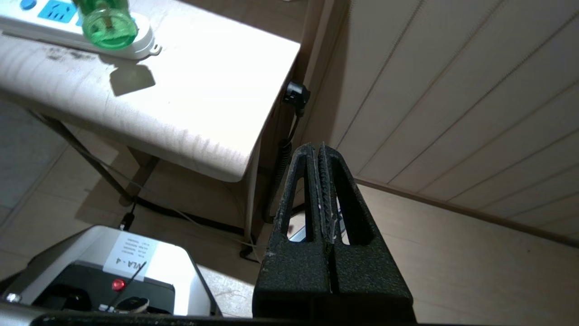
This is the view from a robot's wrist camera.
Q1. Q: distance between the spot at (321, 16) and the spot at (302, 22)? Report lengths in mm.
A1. ~64 mm

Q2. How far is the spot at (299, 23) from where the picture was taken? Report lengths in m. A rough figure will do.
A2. ~0.43 m

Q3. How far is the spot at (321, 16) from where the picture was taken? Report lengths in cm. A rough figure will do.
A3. ~37 cm

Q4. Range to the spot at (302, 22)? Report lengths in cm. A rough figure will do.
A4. ~43 cm

